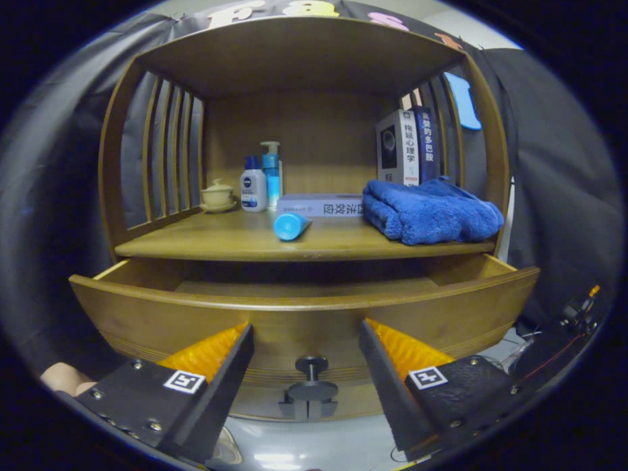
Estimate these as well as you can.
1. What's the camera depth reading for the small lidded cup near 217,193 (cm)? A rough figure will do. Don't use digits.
forty-four centimetres
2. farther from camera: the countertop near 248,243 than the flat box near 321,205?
no
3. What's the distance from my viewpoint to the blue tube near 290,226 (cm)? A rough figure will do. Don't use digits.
twenty-four centimetres
